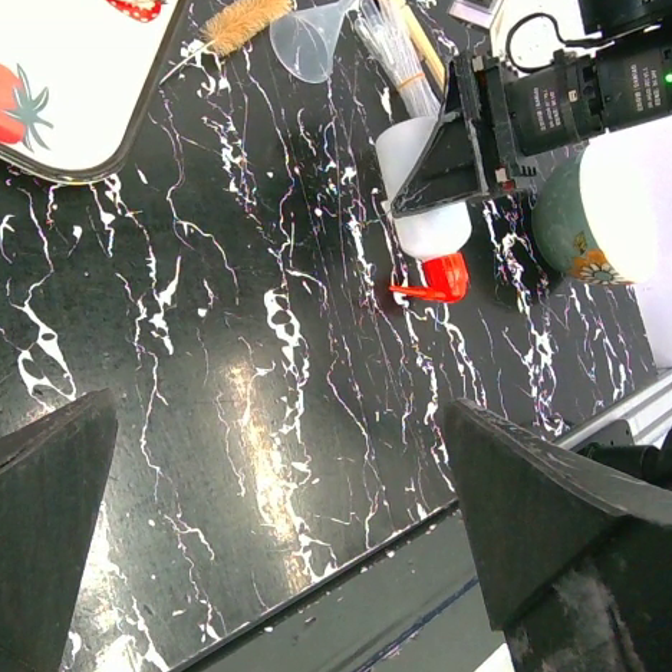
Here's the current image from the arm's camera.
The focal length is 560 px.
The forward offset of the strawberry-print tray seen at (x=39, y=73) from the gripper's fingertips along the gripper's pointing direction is 24.8 centimetres.
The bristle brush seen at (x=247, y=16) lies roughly 36.4 centimetres from the fingertips.
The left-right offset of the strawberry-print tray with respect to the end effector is 14.8 centimetres to the left.
